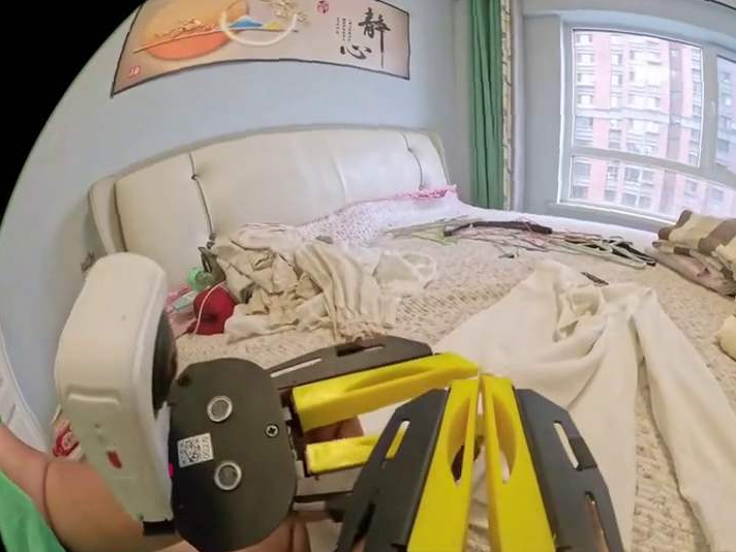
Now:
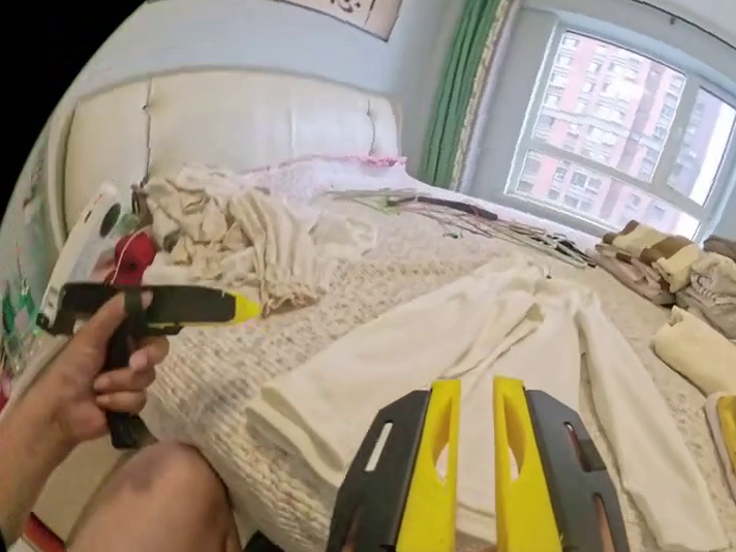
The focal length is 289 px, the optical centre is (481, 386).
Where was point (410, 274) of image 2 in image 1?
[470, 300]
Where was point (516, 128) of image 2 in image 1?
[555, 136]
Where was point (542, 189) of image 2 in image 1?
[597, 192]
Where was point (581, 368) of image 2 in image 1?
[639, 374]
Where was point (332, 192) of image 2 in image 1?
[391, 231]
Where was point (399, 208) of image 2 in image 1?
[456, 236]
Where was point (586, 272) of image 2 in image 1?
[646, 272]
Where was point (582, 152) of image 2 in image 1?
[628, 147]
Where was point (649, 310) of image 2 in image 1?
[716, 303]
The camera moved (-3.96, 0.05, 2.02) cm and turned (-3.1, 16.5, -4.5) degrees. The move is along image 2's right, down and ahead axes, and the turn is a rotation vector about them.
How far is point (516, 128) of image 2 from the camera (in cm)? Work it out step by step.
Match in image 1: (555, 136)
Lens distortion: too large to triangulate
Estimated depth ~ 193.9 cm
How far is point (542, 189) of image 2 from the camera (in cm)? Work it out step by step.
Match in image 1: (597, 192)
Lens distortion: too large to triangulate
Estimated depth ~ 235.5 cm
